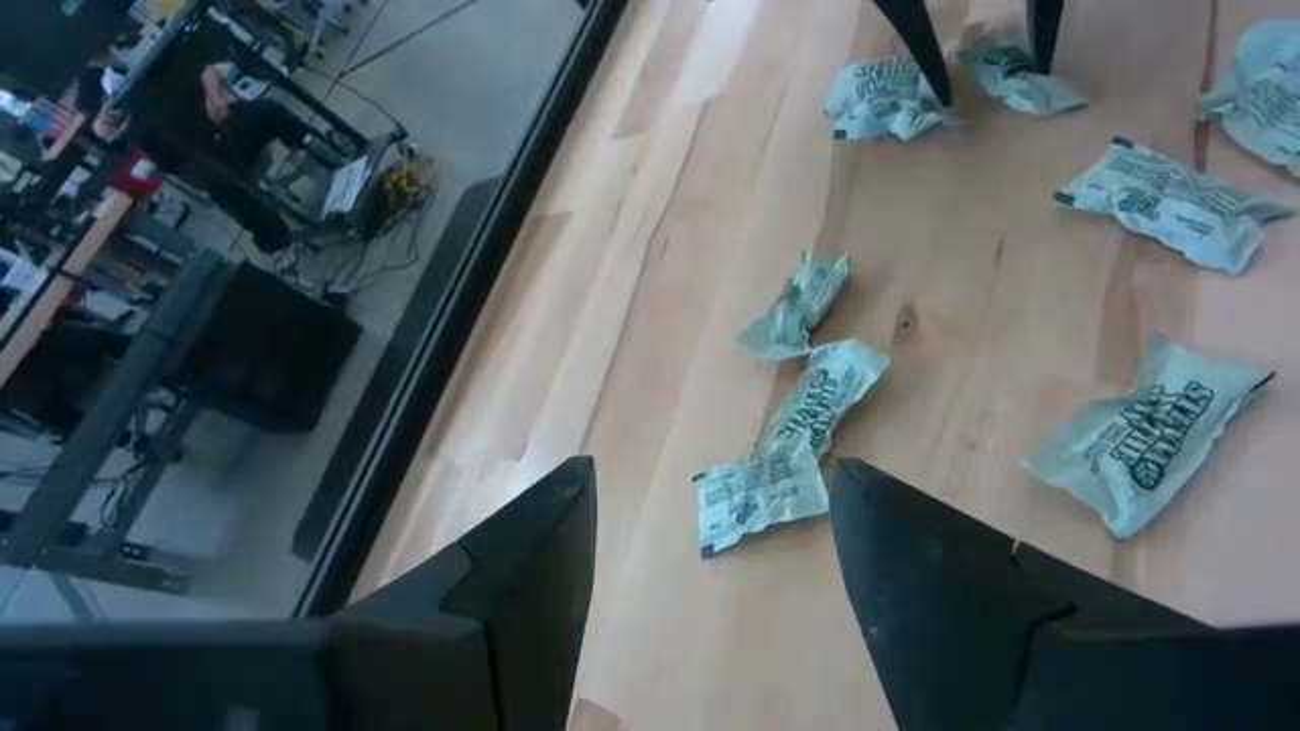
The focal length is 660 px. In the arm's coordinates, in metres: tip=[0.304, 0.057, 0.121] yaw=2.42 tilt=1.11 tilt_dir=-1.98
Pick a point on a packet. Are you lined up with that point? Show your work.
Packet: at (1126, 453)
Where the gripper would land if lowered vertically: (909, 657)
Gap right in the picture ≈ 0.070 m
Gap up in the picture ≈ 0.038 m
Picture right, in the arm's axes = (cos(yaw), sin(yaw)) = (cos(2.42), sin(2.42)) = (-0.751, 0.661)
Picture up, in the arm's axes = (-sin(yaw), cos(yaw)) = (-0.661, -0.751)
Move = gap right * picture right + gap up * picture up = 0.070 * (-0.751, 0.661) + 0.038 * (-0.661, -0.751) = (-0.078, 0.018) m
Goal = tip + move = (0.304, 0.057) + (-0.078, 0.018) = (0.226, 0.075) m
Length of the move = sqrt((-0.078)^2 + 0.018^2) = 0.080 m
Lined up (within 0.02 m)? 0.080 >= 0.02, so no
